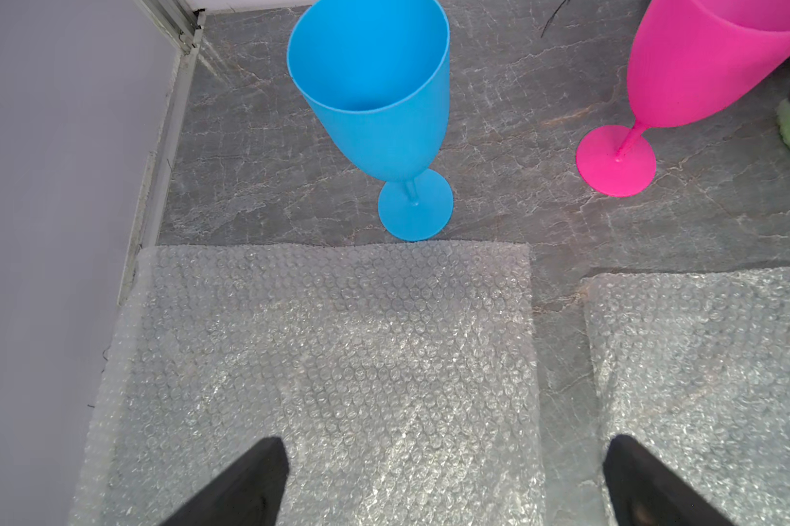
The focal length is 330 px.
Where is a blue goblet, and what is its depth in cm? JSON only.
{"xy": [371, 39], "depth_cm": 20.4}
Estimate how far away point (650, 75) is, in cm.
20.6
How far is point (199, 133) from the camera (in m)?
0.371
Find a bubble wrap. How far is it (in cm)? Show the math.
Pixel: (364, 352)
Endpoints: (97, 403), (537, 403)
Apparent size = 537 - 97 = 440 px
True size ≈ 38.4 cm
Depth = focal length · true size / apparent size = 330 · 38.4 / 440 = 28.8 cm
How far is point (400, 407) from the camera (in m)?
0.272
